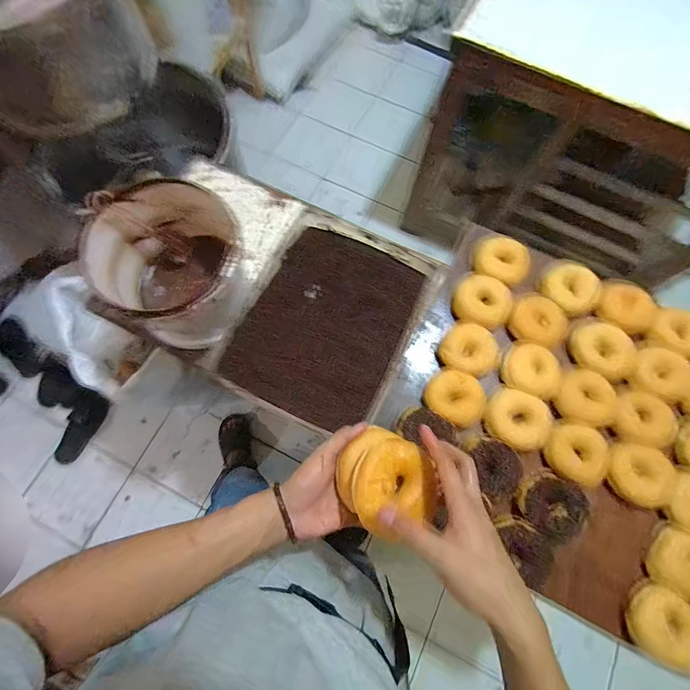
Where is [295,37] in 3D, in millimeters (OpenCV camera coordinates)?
(-284, -1778, 2026)

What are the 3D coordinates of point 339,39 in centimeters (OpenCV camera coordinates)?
(-3.1, -189.8, 218.0)

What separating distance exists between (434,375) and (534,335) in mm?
196

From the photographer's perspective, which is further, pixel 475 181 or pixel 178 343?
pixel 475 181

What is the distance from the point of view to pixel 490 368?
62.8cm

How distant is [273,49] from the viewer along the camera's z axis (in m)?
1.985

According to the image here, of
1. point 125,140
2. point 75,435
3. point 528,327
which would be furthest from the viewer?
point 125,140

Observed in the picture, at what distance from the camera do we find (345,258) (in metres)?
0.678

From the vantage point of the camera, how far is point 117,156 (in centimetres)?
96.1

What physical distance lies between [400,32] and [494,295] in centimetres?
245.7

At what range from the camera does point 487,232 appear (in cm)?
70.2

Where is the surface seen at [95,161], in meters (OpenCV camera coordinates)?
(-0.654, -0.479, 0.916)

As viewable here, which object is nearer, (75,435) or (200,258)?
(200,258)

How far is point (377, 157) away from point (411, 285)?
5.445ft

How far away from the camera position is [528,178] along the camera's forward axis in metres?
1.324

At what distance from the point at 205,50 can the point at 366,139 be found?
0.891 metres

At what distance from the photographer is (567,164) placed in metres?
1.248

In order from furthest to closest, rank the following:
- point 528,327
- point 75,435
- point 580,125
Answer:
point 580,125 → point 75,435 → point 528,327

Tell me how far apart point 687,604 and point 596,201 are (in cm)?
127.5

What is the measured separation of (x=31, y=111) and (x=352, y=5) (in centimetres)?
215.3

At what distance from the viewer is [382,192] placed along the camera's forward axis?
1865 mm

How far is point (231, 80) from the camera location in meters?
1.788
